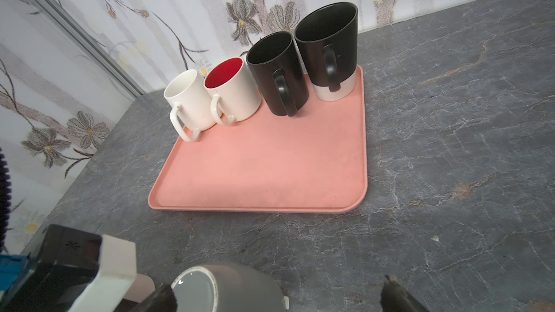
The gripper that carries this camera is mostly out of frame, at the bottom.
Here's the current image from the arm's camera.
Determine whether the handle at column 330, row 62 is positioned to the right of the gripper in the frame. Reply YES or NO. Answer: YES
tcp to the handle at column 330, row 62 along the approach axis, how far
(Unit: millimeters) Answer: About 237 millimeters.
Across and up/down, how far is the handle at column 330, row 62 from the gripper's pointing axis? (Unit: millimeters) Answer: Move 70 millimeters to the right and 91 millimeters up.
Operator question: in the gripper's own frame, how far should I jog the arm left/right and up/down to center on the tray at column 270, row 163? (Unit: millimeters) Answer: Aligning the claw with the tray at column 270, row 163 in the tool frame takes 7 millimeters to the left and 43 millimeters down.
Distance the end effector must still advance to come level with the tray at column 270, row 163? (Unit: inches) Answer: Roughly 9.6 inches ahead of the tips.
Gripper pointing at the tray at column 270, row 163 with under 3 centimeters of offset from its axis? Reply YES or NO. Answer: NO
